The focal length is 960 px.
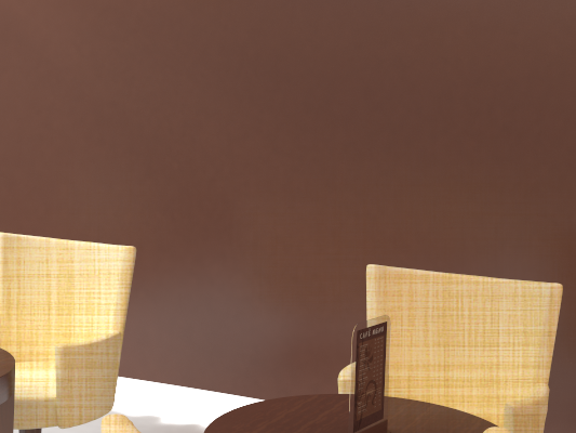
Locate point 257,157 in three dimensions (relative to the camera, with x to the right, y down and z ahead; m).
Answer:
(-0.15, -0.30, 4.91)

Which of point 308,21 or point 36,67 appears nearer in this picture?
point 308,21

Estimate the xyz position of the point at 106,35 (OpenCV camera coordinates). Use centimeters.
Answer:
(-99, -99, 523)

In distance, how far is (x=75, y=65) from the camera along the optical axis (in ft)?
17.4

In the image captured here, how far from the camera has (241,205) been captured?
4.97m

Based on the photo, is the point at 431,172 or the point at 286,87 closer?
the point at 431,172

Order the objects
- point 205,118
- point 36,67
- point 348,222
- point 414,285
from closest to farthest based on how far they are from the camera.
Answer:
point 414,285
point 348,222
point 205,118
point 36,67

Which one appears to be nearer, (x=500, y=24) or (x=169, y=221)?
(x=500, y=24)

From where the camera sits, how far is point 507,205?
169 inches

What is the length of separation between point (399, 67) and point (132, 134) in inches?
61.4

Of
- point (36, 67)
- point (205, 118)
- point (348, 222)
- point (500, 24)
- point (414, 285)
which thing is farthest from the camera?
point (36, 67)

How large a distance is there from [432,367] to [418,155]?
47.8 inches

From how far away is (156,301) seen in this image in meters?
5.23

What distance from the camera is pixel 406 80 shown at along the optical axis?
450 cm

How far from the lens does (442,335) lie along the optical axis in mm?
3643

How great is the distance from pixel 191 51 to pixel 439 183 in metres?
1.52

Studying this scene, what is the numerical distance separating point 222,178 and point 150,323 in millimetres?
910

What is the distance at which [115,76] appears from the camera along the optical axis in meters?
5.22

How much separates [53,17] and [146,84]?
707mm

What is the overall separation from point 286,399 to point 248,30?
2.42 m

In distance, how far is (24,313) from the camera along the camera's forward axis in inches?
166

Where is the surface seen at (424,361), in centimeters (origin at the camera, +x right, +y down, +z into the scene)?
(52, 55, 365)

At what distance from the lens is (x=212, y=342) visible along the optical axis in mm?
5110
